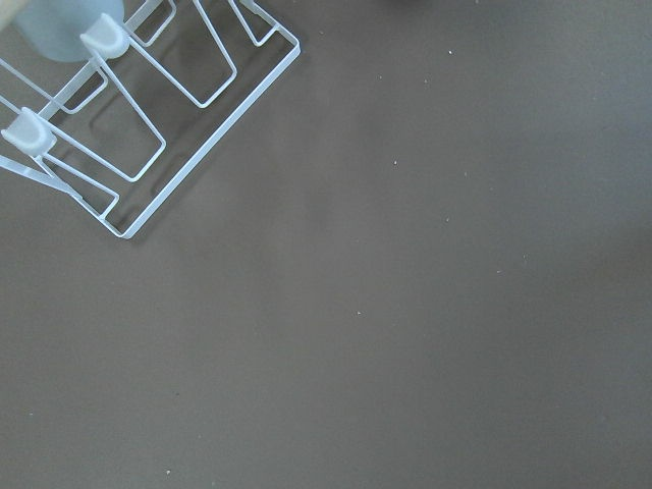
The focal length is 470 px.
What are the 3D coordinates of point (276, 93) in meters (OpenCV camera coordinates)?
(-0.044, -0.135, 0.415)

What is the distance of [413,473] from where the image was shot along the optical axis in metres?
0.380

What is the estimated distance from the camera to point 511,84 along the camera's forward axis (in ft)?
1.350

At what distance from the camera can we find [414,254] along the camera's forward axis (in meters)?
0.398

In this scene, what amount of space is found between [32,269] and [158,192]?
0.411 feet

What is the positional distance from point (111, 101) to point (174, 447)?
301 mm

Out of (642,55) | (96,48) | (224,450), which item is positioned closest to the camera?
(96,48)

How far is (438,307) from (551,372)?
0.105 metres

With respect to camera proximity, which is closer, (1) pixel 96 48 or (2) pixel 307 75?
(1) pixel 96 48

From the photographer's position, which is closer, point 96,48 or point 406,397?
point 96,48

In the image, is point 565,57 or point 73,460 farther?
point 565,57

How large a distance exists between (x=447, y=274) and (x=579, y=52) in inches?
8.99

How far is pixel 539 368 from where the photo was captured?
15.19 inches

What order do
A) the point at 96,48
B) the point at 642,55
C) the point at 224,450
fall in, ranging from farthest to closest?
the point at 642,55 → the point at 224,450 → the point at 96,48

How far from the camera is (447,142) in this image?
1.337 feet

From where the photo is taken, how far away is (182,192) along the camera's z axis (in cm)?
40.8

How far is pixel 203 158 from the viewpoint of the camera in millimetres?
410

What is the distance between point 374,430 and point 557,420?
14.8 cm

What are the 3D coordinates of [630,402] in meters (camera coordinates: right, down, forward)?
(0.246, 0.126, 0.382)

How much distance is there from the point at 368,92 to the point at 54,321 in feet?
1.086

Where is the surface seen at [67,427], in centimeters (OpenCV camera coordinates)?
(-21.3, 14.8, 38.8)

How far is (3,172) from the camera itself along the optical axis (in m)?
0.412

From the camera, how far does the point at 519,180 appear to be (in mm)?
402
